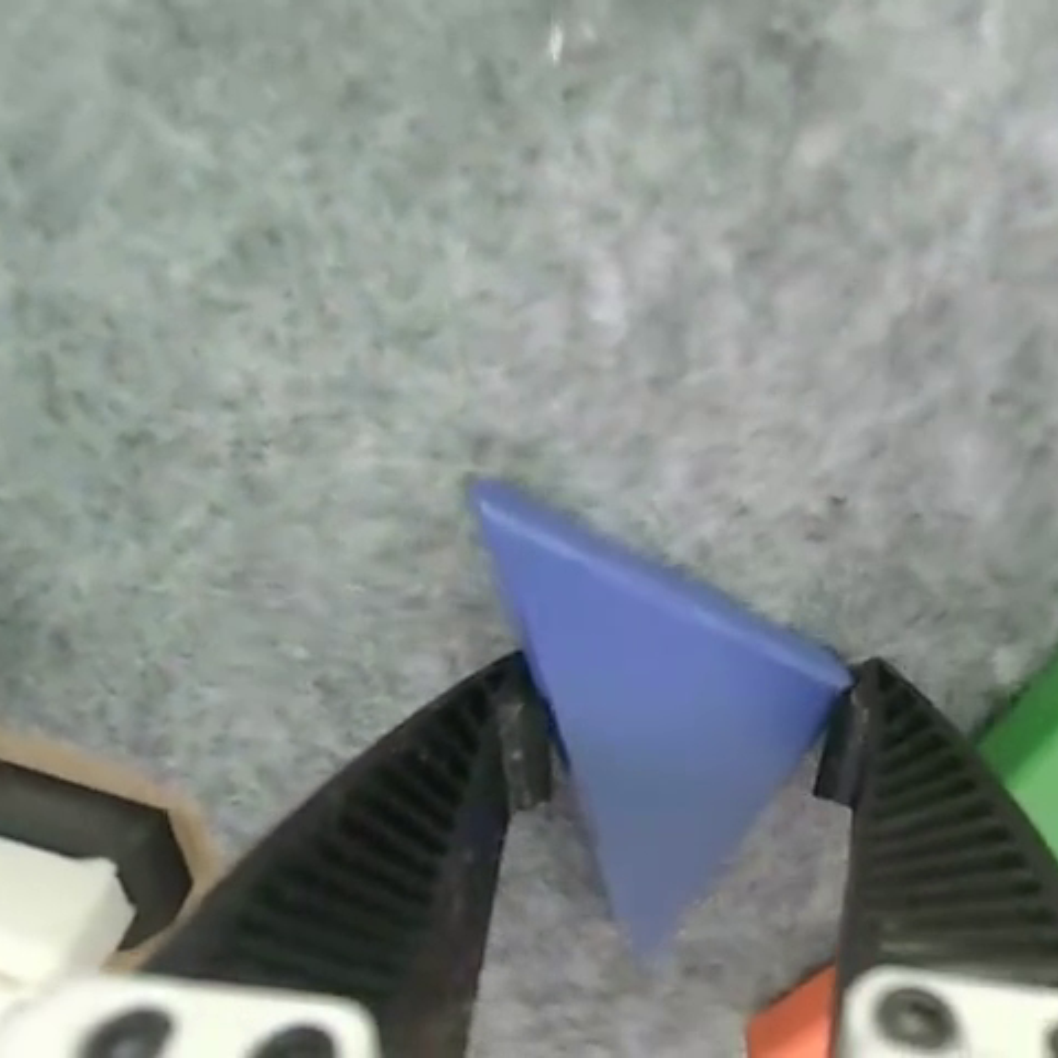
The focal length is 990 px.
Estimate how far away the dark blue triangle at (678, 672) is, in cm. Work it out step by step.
Actual size ≈ 2.9 cm
Endpoints: (547, 723), (790, 630)
Size in pixels = √((790 − 547)² + (723 − 630)²) = 260 px
Distance = focal length × actual size ÷ size in pixels = 990 × 2.9 ÷ 260 = 11.0 cm
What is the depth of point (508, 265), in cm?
9.6
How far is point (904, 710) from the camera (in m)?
0.109
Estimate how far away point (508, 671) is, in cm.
11.2
